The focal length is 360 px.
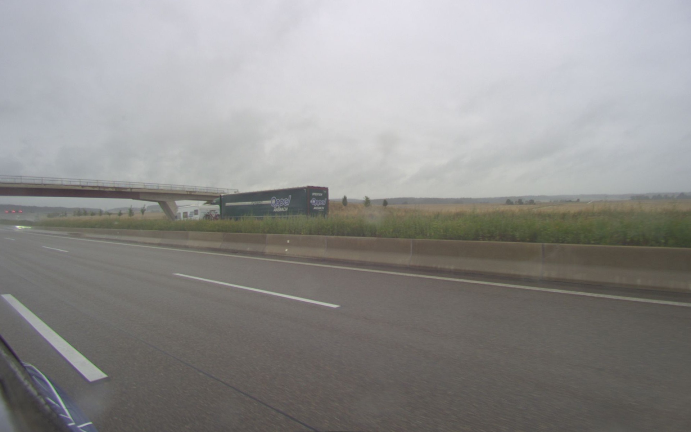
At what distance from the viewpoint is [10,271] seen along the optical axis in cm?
1093

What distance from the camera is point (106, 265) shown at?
40.0 ft

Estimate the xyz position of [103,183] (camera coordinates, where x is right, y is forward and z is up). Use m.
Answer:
(-41.12, 62.47, 5.31)

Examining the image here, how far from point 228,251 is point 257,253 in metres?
2.11

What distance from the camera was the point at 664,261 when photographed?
708cm

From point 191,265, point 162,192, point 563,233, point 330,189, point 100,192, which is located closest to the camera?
point 563,233

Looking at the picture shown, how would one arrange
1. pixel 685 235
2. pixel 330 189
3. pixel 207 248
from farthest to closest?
pixel 330 189 → pixel 207 248 → pixel 685 235

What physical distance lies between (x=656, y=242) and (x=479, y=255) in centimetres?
356

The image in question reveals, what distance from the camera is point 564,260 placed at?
8179 millimetres

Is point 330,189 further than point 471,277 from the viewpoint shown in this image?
Yes

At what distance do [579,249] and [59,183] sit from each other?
77.6 metres

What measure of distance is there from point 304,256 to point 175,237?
11.1 m

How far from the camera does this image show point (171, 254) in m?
16.1

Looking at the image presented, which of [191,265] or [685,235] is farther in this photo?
[191,265]

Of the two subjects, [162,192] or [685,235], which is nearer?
[685,235]

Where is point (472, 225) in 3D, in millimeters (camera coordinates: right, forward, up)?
(3752, 10179, -290)

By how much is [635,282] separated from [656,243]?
861 mm

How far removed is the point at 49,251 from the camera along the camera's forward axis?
18.9 meters

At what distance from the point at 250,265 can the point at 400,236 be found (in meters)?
4.90

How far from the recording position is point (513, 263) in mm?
8878

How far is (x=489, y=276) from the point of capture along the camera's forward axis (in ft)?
29.7

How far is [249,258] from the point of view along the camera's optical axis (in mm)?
13829

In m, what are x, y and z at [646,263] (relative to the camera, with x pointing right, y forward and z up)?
(6.20, 7.27, -0.96)
